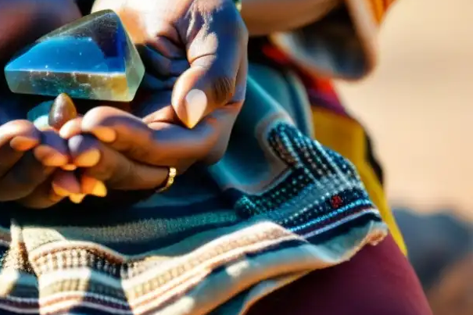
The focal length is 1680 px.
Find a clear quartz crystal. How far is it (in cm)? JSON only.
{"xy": [80, 62], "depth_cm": 92.5}
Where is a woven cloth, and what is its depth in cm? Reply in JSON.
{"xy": [88, 243], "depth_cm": 91.2}
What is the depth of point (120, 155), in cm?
89.2
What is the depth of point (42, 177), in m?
0.89
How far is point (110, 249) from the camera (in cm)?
91.3
